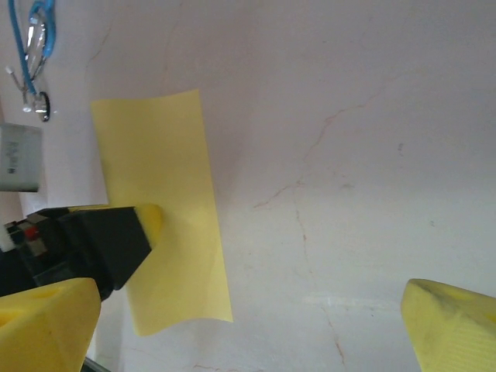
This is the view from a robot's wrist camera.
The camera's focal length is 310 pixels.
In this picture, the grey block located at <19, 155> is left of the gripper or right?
I'd say left.
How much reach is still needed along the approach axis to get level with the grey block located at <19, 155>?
10.5 centimetres along the approach axis.
